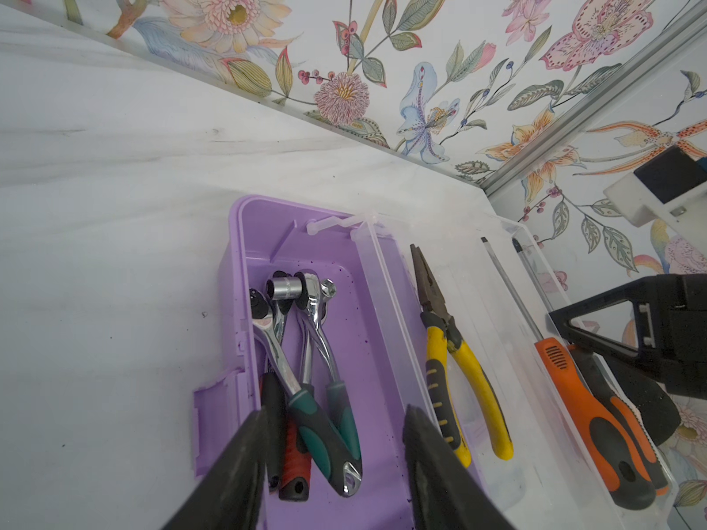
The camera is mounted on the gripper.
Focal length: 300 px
Operator: An arrow in the image starts at the orange-black screwdriver at x=614, y=453 and ends at the yellow-handled pliers at x=446, y=341. Ignoring vertical movement, which way does it point, right or left?
Robot: left
Operator: Would swinging the camera left bring the orange-black screwdriver at x=614, y=453 closer to the middle of the image?
Robot: no
